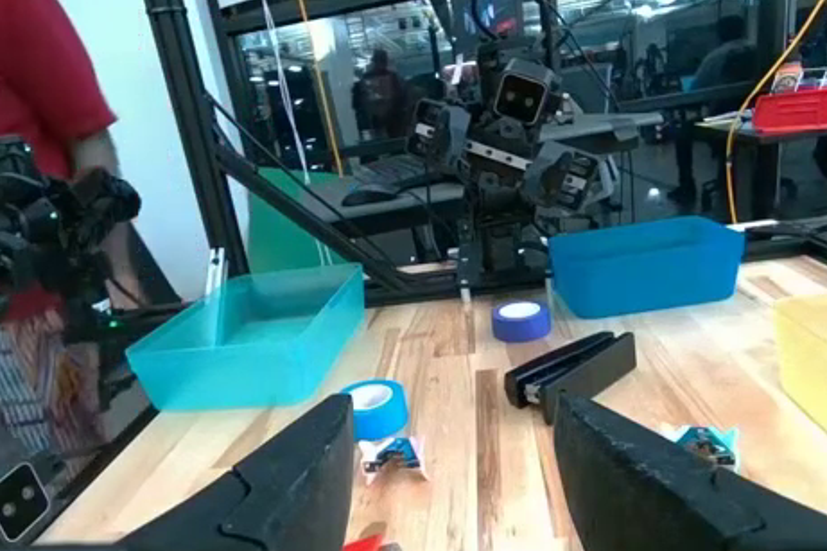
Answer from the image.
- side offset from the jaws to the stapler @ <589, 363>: Right 0.137 m
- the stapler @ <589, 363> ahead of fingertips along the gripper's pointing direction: 0.333 m
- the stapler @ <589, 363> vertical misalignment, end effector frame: Down 0.146 m
